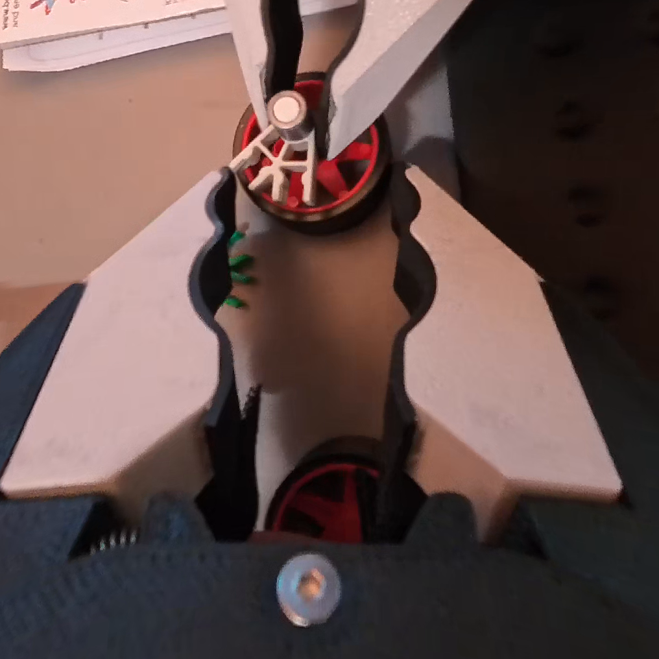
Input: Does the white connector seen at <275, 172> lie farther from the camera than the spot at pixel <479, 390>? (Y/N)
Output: Y
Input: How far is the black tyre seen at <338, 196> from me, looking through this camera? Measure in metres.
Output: ~0.138 m
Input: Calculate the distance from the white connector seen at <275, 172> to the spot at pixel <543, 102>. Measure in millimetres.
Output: ~69 mm
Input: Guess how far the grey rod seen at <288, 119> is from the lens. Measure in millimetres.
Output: ~109 mm
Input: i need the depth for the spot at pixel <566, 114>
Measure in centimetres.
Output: ~12.1 cm
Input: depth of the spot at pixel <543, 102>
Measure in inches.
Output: ~4.8 in
